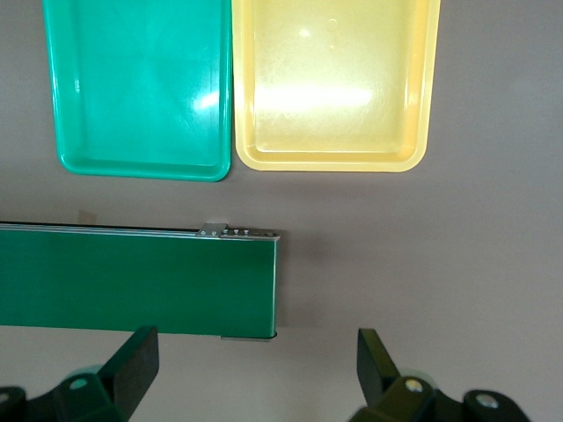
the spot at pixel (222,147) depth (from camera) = 48.6 centimetres
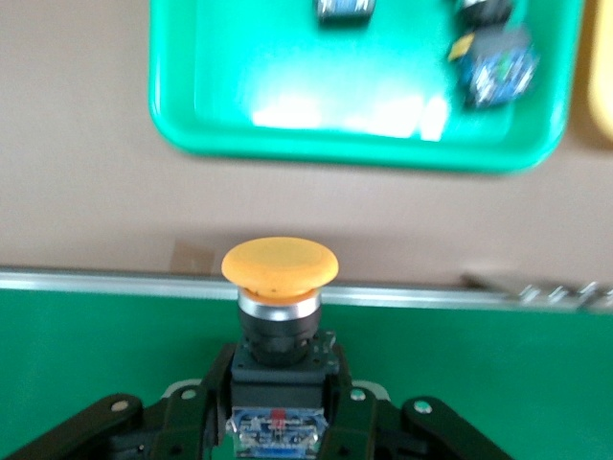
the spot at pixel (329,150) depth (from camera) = 22.8 centimetres
